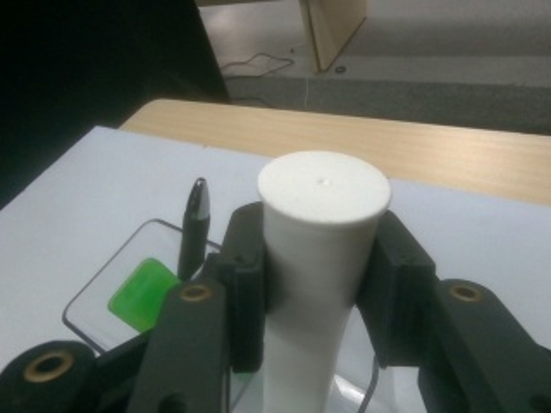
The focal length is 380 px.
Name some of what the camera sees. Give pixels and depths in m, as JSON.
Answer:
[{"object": "upright white cylinder", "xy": [321, 250], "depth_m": 0.077}]

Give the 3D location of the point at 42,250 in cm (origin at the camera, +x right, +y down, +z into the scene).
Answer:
(-22.2, 4.2, 35.5)

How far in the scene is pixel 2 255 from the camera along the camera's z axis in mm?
365

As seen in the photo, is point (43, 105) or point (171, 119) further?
point (43, 105)

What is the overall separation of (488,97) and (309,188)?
1.581 metres

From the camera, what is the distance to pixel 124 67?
1.100m

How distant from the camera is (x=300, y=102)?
1.680 metres

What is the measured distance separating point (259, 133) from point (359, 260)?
364mm

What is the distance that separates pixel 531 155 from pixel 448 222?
116mm

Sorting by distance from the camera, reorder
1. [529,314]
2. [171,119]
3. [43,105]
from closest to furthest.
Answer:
[529,314]
[171,119]
[43,105]

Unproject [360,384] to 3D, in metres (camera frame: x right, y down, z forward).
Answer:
(0.047, 0.099, 0.207)

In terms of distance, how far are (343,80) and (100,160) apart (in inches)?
57.93

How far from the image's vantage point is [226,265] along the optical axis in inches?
2.97

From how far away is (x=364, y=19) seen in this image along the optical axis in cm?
203.6

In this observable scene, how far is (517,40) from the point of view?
1.575 m

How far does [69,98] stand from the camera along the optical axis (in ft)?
3.210

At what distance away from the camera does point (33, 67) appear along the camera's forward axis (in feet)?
2.968

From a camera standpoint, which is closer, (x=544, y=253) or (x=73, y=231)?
(x=544, y=253)
